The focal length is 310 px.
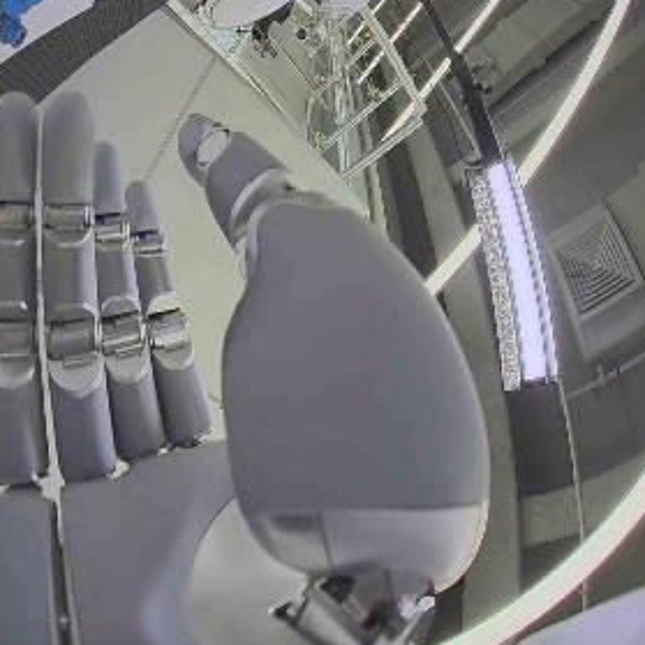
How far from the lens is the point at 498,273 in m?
0.570

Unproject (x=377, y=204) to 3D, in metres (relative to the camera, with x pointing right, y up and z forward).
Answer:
(0.420, 0.657, 2.209)

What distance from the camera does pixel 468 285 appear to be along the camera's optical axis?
195.8 centimetres

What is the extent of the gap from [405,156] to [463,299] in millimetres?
1100

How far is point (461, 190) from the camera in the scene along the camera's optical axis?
2165mm

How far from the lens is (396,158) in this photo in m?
2.504

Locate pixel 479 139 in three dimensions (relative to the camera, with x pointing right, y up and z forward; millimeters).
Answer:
(359, 290, 607)

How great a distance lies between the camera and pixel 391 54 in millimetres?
1027

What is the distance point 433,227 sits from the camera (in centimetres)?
223.6

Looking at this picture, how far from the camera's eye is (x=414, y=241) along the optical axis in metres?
2.250

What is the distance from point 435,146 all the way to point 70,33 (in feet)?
8.488

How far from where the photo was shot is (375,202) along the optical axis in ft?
7.289

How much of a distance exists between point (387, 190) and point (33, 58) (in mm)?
2514

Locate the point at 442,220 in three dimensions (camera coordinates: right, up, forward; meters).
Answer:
(0.896, 0.549, 2.205)

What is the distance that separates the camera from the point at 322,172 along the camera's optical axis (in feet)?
3.862
